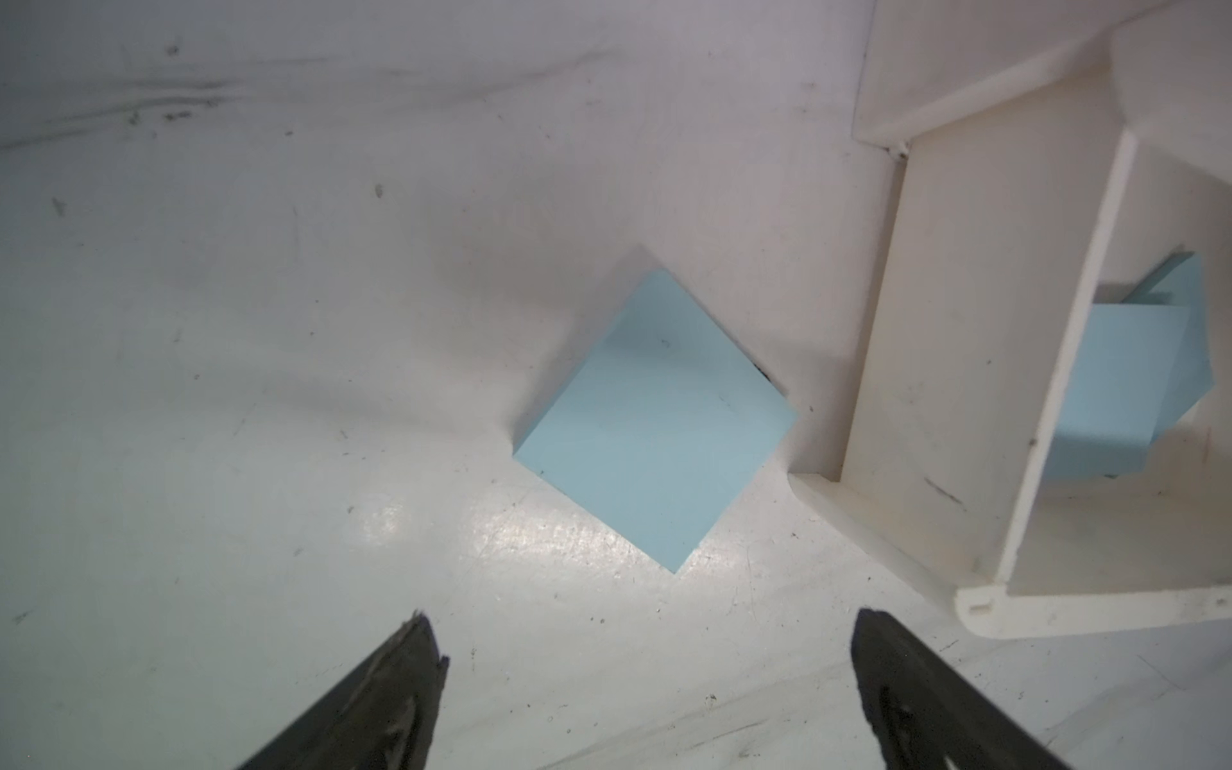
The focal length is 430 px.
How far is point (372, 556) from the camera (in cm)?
14.2
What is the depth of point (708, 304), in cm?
15.7
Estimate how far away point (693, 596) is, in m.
0.180
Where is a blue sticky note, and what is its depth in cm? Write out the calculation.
Location: (661, 428)
Edges: (594, 515), (729, 338)
Apparent size = √((729 − 594)² + (515 − 338)²) = 223 px
Physical size ≈ 7.4 cm
Depth = focal length × physical size ÷ apparent size = 430 × 7.4 ÷ 223 = 14.3 cm
